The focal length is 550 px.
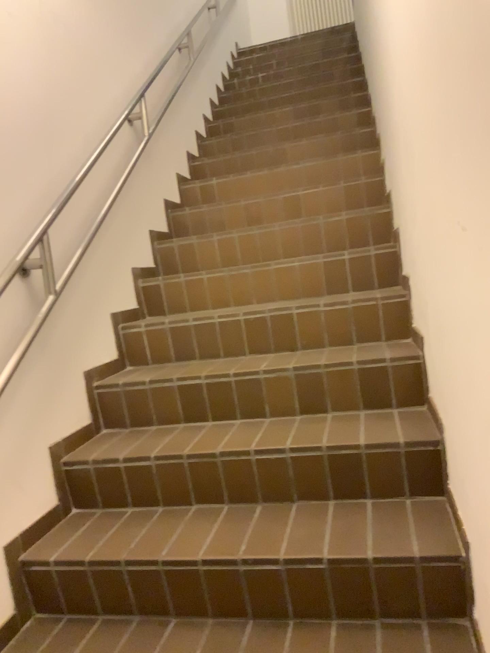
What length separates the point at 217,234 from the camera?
2.82 m

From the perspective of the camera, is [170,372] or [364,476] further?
[170,372]

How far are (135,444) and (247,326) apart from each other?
25.4 inches

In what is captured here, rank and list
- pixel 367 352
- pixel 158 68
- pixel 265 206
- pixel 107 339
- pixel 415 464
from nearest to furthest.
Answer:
pixel 415 464
pixel 367 352
pixel 107 339
pixel 265 206
pixel 158 68

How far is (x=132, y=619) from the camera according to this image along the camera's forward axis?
1.46 metres

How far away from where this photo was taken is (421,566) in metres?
1.27

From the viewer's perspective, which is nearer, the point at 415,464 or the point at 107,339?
the point at 415,464

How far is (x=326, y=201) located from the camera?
2.81 metres

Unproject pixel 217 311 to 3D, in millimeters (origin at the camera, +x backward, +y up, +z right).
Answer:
(-2223, 33, -109)

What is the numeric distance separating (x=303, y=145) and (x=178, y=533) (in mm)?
2631

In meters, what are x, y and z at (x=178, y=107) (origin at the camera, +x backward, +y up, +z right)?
(-3.42, 1.32, -0.41)

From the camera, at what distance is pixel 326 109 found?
12.6 feet

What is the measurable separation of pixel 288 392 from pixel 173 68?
2.41 m

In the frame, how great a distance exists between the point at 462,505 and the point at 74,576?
40.6 inches

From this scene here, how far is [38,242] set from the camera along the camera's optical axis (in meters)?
1.78

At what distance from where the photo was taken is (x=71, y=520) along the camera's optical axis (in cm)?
168

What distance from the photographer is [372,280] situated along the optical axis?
2236 mm

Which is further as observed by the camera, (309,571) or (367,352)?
(367,352)

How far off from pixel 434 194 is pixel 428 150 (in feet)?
0.31

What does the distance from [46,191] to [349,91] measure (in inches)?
110

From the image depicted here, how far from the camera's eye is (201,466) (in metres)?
1.68

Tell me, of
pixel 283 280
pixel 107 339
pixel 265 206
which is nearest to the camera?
pixel 107 339

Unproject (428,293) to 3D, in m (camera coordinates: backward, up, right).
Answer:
(-1.41, 0.07, 0.47)
